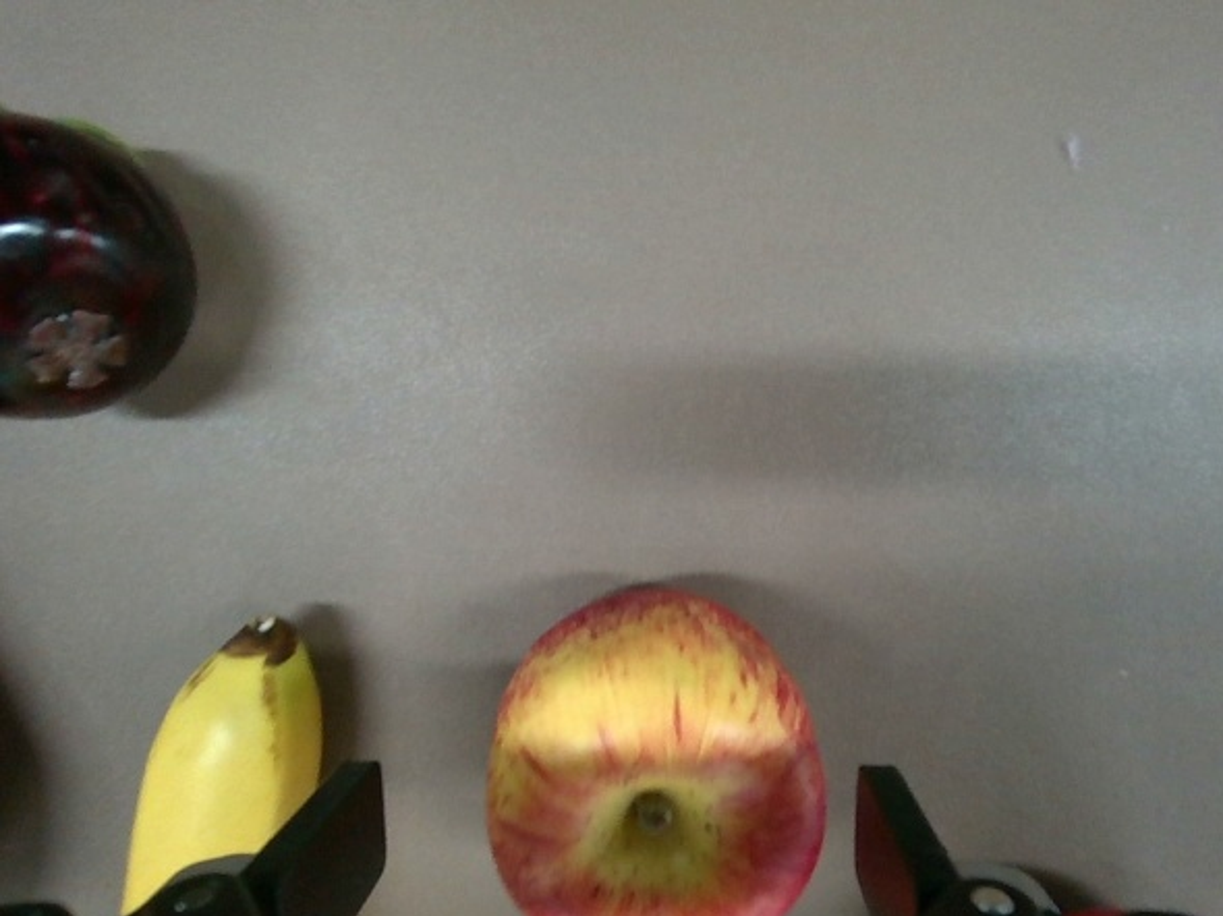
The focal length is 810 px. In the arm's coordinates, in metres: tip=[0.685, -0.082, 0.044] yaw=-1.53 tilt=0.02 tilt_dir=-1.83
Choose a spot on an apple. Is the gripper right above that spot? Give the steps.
Apple: at (656, 809)
Spot straight below the gripper: (619, 810)
Error right in the image ≈ 0.008 m
Error up in the image ≈ 0.005 m
Image right, in the arm's axes = (cos(yaw), sin(yaw)) = (cos(-1.53), sin(-1.53)) = (0.041, -0.999)
Image up, in the arm's axes = (-sin(yaw), cos(yaw)) = (0.999, 0.041)
Move = error right · image right + error up · image up = 0.008 · (0.041, -0.999) + 0.005 · (0.999, 0.041) = (0.005, -0.008) m
Target = tip + move = (0.685, -0.082) + (0.005, -0.008) = (0.690, -0.090) m
Length of the move = √(0.005² + (-0.008)²) = 0.009 m
Lined up (within 0.02 m)? 0.009 < 0.02, so yes
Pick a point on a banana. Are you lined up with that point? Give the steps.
Banana: at (218, 769)
Spot straight below the gripper: (619, 810)
Error right in the image ≈ -0.089 m
Error up in the image ≈ 0.006 m
Image right, in the arm's axes = (cos(yaw), sin(yaw)) = (cos(-1.53), sin(-1.53)) = (0.041, -0.999)
Image up, in the arm's axes = (-sin(yaw), cos(yaw)) = (0.999, 0.041)
Move = error right · image right + error up · image up = -0.089 · (0.041, -0.999) + 0.006 · (0.999, 0.041) = (0.002, 0.089) m
Target = tip + move = (0.685, -0.082) + (0.002, 0.089) = (0.687, 0.007) m
Length of the move = √(0.002² + 0.089²) = 0.089 m
Lined up (within 0.02 m)? 0.089 ≥ 0.02, so no
